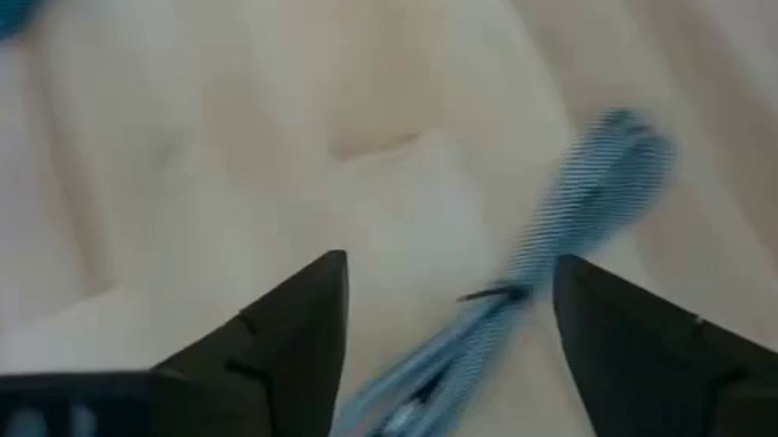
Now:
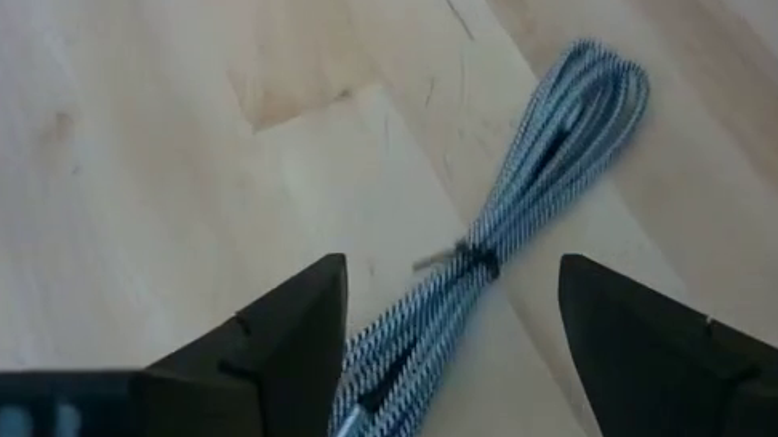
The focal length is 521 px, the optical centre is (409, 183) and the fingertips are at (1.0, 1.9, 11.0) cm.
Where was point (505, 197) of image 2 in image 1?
[536, 243]
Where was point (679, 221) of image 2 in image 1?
[682, 274]
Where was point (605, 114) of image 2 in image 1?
[632, 178]
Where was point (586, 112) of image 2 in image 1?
[615, 175]
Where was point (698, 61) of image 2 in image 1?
[720, 131]
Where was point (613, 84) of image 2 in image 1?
[642, 152]
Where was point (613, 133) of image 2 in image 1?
[637, 195]
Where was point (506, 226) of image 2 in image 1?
[536, 269]
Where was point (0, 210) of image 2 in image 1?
[124, 214]
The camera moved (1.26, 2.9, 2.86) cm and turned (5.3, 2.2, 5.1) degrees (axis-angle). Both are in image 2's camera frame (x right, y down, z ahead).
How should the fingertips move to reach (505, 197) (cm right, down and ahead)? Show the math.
In image 1: (536, 243)
Lens distortion: small
With the camera's turn undone = (536, 243) rotated by (-5.3, -2.2, -5.1) degrees = (524, 281)
Shift in y = 281 - 197 = 84 px
Pixels from centre = 281 - 183 = 98 px
Depth = (focal length * move down - pixels from centre * move ahead) / shift = (521 * 2.9 - 98 * 2.86) / 84 = (1510.9 - 280.28) / 84 = 1230.62 / 84 = 14.7 cm
Right of the camera = (x - centre x) * depth / focal length = (505 - 409) * 14.7 / 521 = 2.7 cm
Down from the camera = (y - centre y) * depth / focal length = (197 - 183) * 14.7 / 521 = 0.4 cm
Offset = (right, down, depth) - fingertips = (2.7, 0.4, 14.7) - (1.0, 1.9, 11.0) = (1.7, -1.5, 3.7) cm
Between the fingers? no
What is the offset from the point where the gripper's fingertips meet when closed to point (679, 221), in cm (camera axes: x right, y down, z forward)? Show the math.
In image 1: (682, 274)
Lens distortion: small
With the camera's turn undone = (682, 274) rotated by (-5.3, -2.2, -5.1) degrees = (671, 298)
Shift in y = 298 - 221 = 77 px
Pixels from centre = 298 - 183 = 115 px
Depth = (focal length * move down - pixels from centre * move ahead) / shift = (521 * 2.9 - 115 * 2.86) / 77 = (1510.9 - 328.9) / 77 = 1182 / 77 = 15.4 cm
Right of the camera = (x - centre x) * depth / focal length = (679 - 409) * 15.4 / 521 = 8.0 cm
Down from the camera = (y - centre y) * depth / focal length = (221 - 183) * 15.4 / 521 = 1.1 cm
Offset = (right, down, depth) - fingertips = (8.0, 1.1, 15.4) - (1.0, 1.9, 11.0) = (7.0, -0.8, 4.4) cm
Between the fingers? no
